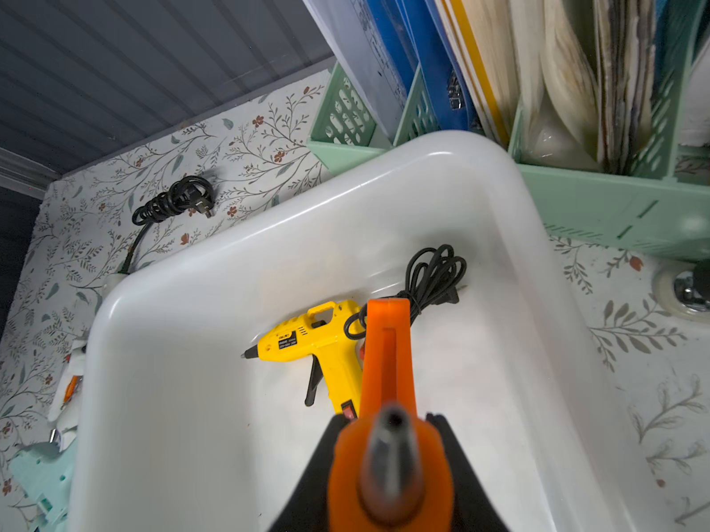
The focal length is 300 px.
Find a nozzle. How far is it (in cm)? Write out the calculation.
Position in the image: (392, 471)
Opposite edges: (361, 469), (420, 461)
Size in the image = sqrt((420 - 361)**2 + (469 - 461)**2) = 60 px
Actual size ~ 1.2 cm
Depth = focal length * actual size / size in the image = 300 * 1.2 / 60 = 6.0 cm
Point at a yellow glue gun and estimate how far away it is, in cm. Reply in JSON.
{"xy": [303, 337], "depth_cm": 26.5}
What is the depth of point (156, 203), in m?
0.41
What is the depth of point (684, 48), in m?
0.17
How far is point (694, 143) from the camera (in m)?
0.22
